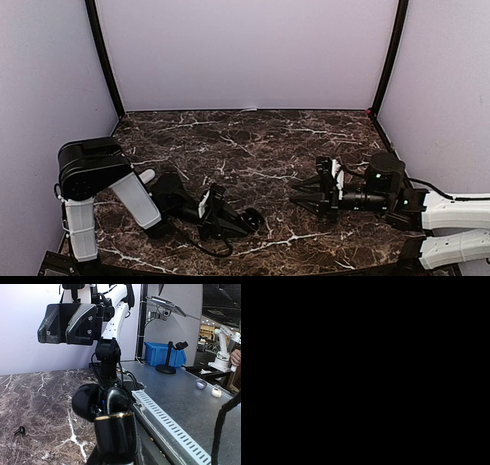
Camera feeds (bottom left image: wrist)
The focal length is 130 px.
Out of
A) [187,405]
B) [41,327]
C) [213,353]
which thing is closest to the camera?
[41,327]

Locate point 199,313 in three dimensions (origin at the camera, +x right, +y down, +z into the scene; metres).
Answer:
(0.869, -0.656, 1.075)

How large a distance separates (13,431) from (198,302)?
1.62 metres

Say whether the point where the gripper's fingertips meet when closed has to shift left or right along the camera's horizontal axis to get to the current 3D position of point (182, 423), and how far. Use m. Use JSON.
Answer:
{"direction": "right", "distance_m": 0.161}

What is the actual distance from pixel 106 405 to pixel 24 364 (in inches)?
27.28

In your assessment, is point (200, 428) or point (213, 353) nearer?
point (200, 428)

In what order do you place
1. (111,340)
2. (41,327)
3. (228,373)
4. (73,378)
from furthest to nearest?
(228,373) → (73,378) → (111,340) → (41,327)

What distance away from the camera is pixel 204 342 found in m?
3.87

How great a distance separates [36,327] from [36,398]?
0.38 meters

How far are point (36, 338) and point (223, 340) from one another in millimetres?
1132

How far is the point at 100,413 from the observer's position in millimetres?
65

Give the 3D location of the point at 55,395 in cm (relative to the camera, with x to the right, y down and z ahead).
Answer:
(-19.4, 6.4, 36.7)

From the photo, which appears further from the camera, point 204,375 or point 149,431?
point 204,375

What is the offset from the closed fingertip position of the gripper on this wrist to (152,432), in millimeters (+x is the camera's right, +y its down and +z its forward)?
(74, 73, 167)

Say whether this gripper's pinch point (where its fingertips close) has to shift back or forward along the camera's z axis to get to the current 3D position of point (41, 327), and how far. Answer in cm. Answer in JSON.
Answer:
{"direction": "forward", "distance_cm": 3.1}

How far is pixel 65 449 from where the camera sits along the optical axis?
20.2 cm

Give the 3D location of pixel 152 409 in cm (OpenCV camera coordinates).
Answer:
(9.6, 9.5, 33.7)

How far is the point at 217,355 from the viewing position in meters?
0.71

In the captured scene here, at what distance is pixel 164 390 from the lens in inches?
17.56

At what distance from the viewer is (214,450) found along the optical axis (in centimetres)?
19.1

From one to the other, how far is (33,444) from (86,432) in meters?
0.12

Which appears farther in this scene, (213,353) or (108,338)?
(213,353)

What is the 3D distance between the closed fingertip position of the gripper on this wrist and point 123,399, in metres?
0.04

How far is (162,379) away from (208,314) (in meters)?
5.02

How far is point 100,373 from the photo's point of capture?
21.19 inches

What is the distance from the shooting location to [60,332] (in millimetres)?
184

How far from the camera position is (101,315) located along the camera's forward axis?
7.68 inches
